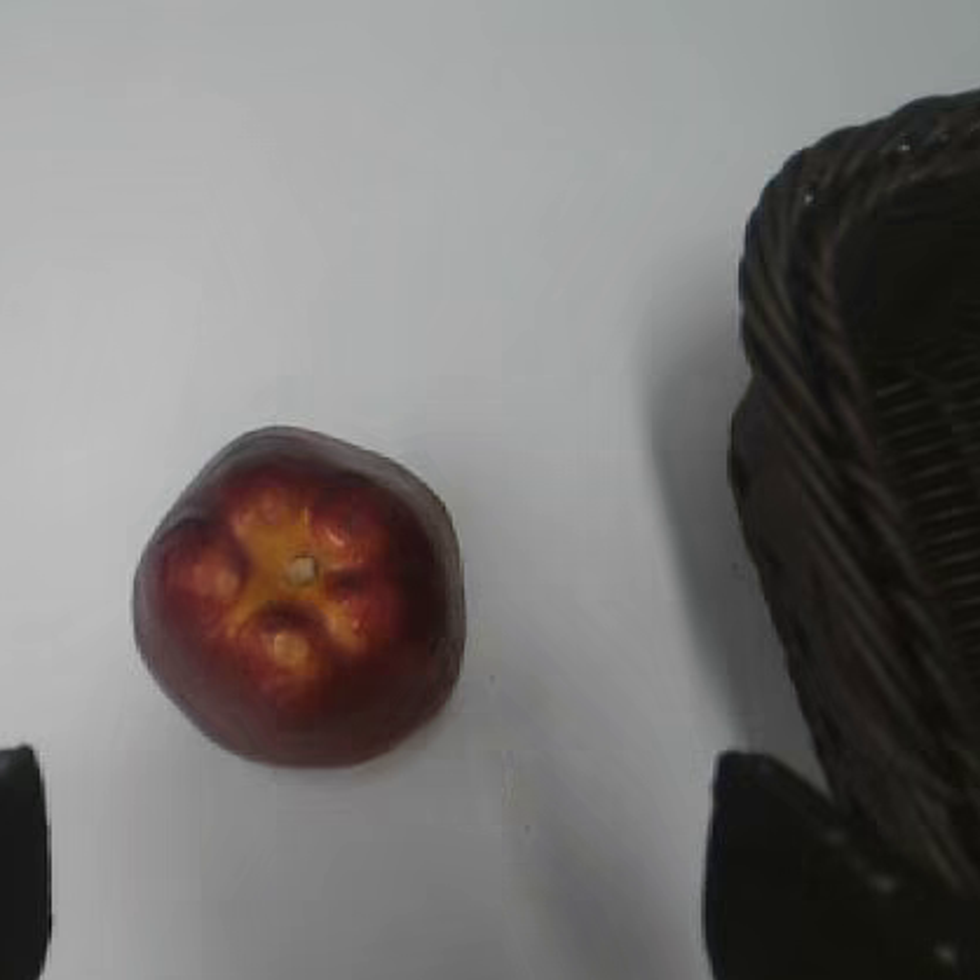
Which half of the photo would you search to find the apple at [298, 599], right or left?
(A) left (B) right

A

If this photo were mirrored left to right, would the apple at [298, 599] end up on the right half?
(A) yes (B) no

A

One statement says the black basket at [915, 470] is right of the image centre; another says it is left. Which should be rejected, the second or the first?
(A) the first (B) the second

B

